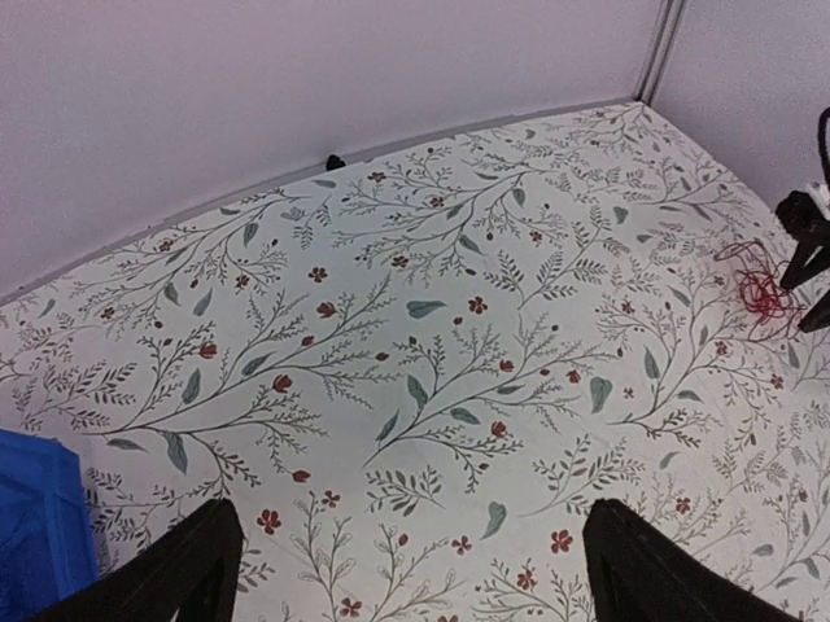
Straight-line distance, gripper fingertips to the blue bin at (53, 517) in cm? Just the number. 26.8
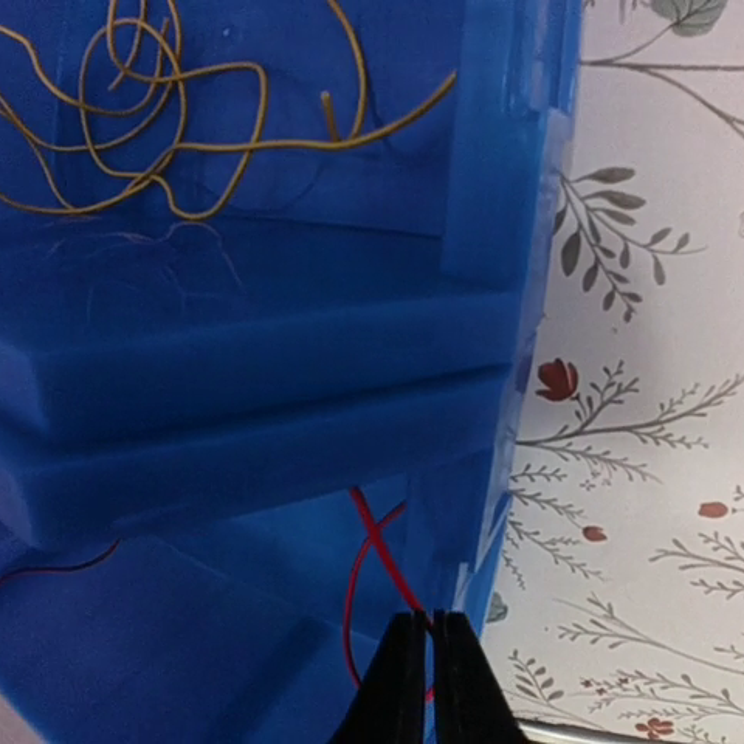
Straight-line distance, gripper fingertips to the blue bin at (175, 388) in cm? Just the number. 7.0
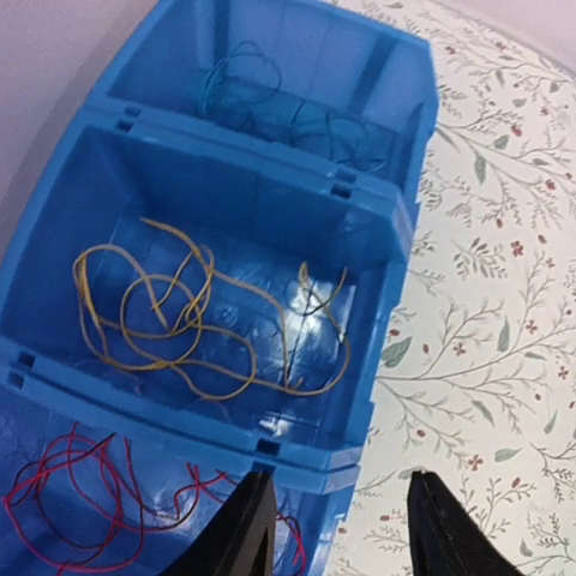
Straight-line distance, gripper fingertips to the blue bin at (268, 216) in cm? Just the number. 20.3
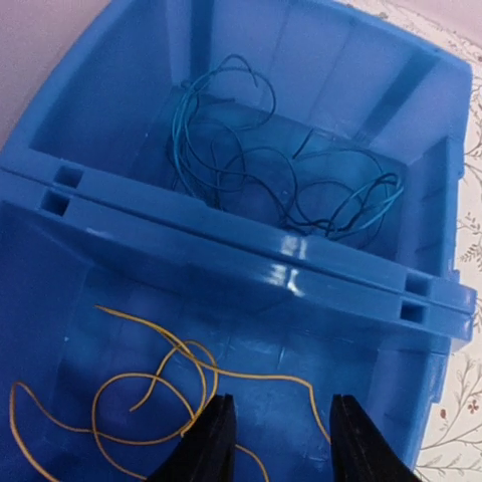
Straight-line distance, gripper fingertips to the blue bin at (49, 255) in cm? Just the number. 13.2
